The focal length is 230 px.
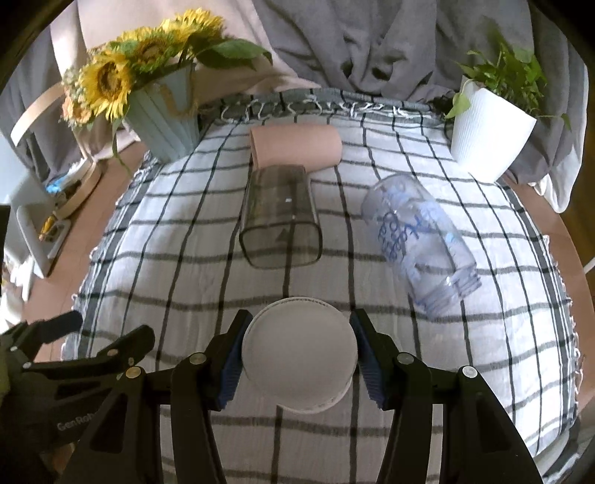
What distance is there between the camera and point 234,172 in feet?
0.989

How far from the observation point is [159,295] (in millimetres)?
206

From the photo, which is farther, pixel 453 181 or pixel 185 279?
pixel 453 181

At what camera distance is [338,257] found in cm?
21.8

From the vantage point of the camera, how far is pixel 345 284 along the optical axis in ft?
0.665

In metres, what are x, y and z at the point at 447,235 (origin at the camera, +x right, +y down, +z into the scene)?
(0.110, -0.015, 0.146)

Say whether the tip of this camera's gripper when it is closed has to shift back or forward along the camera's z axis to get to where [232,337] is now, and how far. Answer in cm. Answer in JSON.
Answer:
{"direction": "back", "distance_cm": 4.0}

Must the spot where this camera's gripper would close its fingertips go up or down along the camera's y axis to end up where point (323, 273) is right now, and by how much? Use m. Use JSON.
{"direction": "up", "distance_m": 0.020}

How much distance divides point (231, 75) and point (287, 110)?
14.3 centimetres

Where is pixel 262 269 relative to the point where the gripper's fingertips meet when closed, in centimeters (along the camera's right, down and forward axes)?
(-3.7, -2.3, 8.6)

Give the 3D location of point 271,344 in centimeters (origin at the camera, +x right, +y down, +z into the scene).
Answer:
(-1.2, 3.6, 8.7)

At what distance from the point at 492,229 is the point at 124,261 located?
0.482 m

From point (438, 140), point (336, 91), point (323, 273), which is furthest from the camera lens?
point (336, 91)

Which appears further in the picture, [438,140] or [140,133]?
[438,140]

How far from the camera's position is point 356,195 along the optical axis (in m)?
0.262

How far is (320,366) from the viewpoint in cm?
8.2

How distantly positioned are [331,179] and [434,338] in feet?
0.716

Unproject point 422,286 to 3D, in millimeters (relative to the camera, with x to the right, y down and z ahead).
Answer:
(92, 23, 154)

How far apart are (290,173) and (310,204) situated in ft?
0.159

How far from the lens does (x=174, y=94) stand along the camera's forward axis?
0.241m

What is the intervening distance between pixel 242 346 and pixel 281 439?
11.4 cm

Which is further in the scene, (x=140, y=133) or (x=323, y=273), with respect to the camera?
(x=140, y=133)

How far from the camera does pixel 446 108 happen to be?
32.4 cm

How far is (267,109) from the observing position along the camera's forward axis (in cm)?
38.4

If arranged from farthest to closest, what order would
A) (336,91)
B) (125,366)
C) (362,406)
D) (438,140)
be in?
(336,91) > (438,140) > (362,406) > (125,366)

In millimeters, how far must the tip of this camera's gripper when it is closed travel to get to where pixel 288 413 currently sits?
88

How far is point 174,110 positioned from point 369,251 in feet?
1.139
